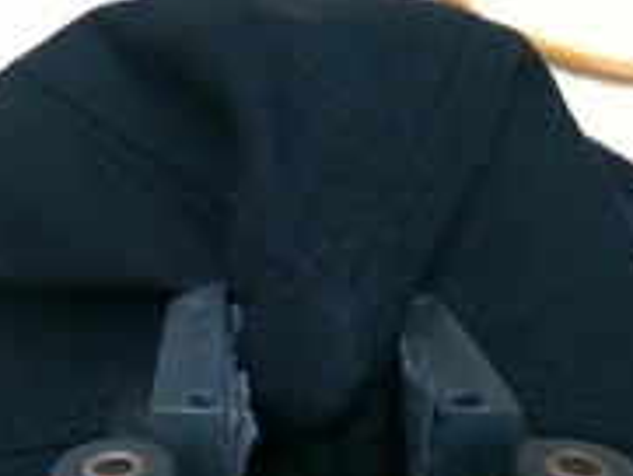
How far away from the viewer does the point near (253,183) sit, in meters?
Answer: 0.123 m
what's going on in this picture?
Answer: a gripper's two dark jaws are around a bunched-up fold of dark navy or black fabric, with a bit of a light surface showing behind it.
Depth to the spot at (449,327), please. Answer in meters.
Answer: 0.101 m
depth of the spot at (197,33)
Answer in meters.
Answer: 0.144 m
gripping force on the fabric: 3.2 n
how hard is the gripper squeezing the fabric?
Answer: 3.2 n
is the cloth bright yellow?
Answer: no, it's dark navy or black
